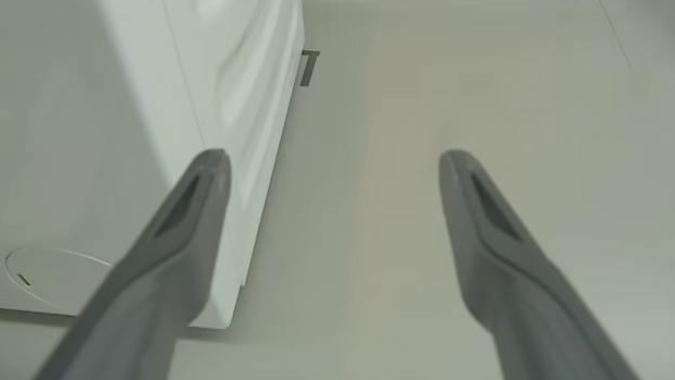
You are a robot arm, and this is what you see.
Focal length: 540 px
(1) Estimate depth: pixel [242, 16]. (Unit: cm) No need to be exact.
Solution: approximately 44 cm
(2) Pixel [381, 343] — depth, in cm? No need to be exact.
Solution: approximately 49 cm
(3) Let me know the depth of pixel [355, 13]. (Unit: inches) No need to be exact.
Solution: approximately 34 in
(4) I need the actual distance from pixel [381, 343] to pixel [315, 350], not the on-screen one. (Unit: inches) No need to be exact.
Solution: approximately 2 in
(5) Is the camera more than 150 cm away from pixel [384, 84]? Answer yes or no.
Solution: no
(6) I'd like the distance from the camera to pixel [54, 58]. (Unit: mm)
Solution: approximately 253 mm
